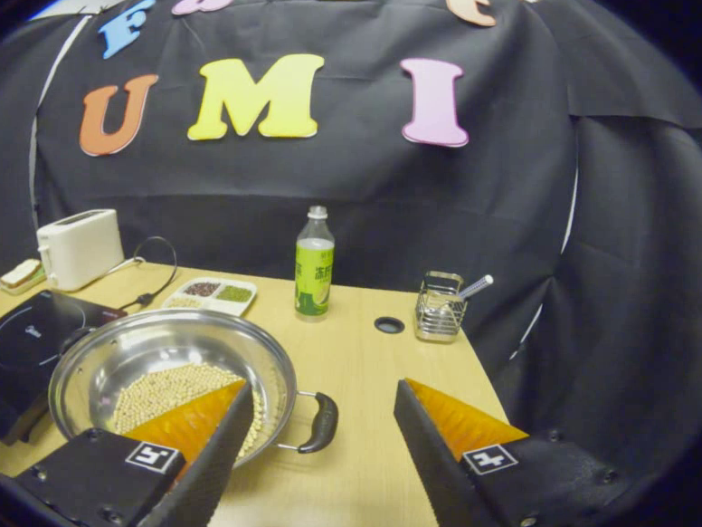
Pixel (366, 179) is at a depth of 672 millimetres.
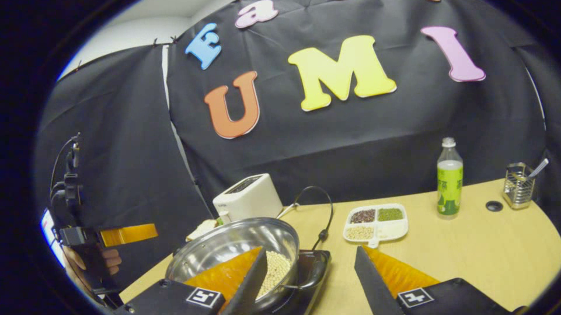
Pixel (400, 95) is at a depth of 510 millimetres.
